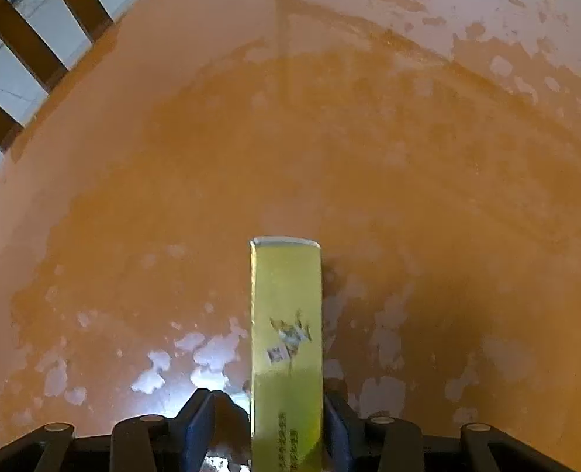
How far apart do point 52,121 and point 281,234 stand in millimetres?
151

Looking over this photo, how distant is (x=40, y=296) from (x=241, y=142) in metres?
0.122

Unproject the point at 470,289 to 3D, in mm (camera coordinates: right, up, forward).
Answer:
(80, -22, 180)

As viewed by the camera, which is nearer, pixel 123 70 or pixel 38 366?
pixel 38 366

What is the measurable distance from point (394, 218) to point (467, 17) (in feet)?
0.539

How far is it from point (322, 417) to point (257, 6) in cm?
23.6

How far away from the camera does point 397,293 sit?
0.179 metres

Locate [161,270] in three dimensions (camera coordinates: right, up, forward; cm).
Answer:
(-5.6, -1.4, 18.4)

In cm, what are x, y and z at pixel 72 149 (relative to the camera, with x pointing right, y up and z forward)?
(-11.5, 5.0, 20.9)

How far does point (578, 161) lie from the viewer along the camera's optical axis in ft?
0.674

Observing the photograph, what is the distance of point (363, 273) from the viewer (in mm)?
183

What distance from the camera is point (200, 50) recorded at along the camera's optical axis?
0.758 feet

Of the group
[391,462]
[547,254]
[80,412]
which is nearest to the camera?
[391,462]

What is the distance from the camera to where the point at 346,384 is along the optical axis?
166mm

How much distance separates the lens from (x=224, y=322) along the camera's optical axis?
17.5 centimetres

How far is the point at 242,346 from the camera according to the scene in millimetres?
172

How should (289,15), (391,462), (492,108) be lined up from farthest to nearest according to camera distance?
(289,15), (492,108), (391,462)

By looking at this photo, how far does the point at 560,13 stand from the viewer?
25.5 centimetres

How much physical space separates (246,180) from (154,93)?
0.078 metres

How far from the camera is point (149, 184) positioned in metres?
0.199

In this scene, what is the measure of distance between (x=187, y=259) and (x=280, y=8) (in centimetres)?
16.7

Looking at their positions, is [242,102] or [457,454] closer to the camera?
[457,454]

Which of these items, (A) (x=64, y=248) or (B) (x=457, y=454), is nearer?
(B) (x=457, y=454)
